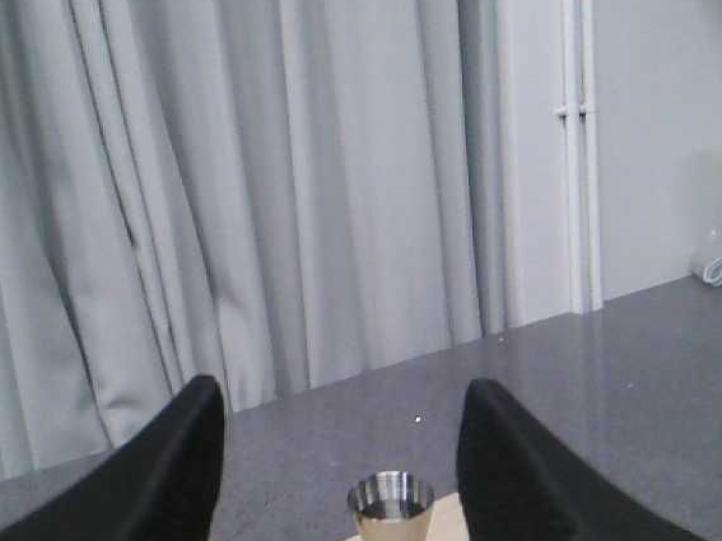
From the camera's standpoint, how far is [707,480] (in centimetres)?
56.9

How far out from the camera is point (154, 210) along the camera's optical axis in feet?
2.238

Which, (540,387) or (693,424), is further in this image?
(540,387)

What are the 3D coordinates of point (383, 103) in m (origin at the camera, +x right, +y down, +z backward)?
(0.031, -0.226, -0.842)

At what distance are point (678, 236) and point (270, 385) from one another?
853mm

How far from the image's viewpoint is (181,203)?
711 millimetres

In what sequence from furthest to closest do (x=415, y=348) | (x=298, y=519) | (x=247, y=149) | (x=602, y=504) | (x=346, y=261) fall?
(x=415, y=348)
(x=346, y=261)
(x=247, y=149)
(x=298, y=519)
(x=602, y=504)

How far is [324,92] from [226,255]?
0.242 metres

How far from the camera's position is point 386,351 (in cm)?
91.4

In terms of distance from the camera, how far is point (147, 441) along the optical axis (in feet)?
0.288

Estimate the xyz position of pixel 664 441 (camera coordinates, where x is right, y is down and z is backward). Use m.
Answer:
(0.299, 0.168, -0.641)

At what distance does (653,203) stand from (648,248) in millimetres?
84

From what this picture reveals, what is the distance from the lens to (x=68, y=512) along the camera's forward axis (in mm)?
71

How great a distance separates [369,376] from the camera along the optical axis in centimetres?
86.2

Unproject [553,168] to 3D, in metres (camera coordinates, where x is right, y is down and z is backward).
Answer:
(0.314, -0.167, -1.030)

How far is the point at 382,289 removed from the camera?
0.895 metres

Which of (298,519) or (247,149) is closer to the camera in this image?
(298,519)

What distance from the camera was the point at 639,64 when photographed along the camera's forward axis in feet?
3.548

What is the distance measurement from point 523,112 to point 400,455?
58.7 centimetres

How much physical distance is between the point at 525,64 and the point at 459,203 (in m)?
0.247

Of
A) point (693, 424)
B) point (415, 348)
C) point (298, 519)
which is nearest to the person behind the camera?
point (298, 519)

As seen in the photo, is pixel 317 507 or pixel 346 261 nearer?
pixel 317 507

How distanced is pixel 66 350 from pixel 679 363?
74.1 centimetres
